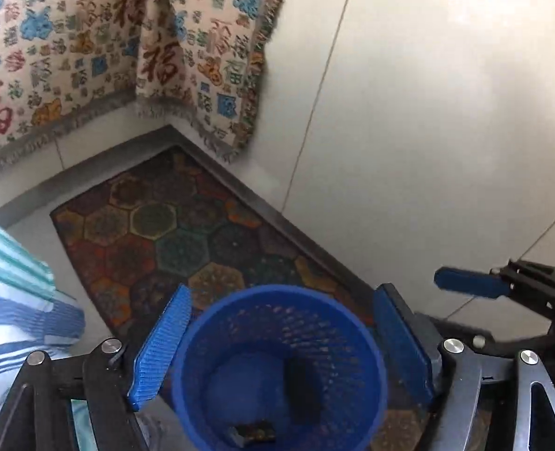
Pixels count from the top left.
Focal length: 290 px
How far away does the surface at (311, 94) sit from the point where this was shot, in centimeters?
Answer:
about 44.3 centimeters
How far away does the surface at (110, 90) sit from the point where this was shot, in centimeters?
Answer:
about 55.9 centimeters
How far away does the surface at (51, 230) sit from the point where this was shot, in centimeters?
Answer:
about 59.5 centimeters
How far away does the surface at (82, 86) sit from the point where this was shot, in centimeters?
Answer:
about 48.9 centimeters
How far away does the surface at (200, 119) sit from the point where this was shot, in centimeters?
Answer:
about 59.9 centimeters
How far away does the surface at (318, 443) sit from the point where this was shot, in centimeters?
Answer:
about 33.5 centimeters
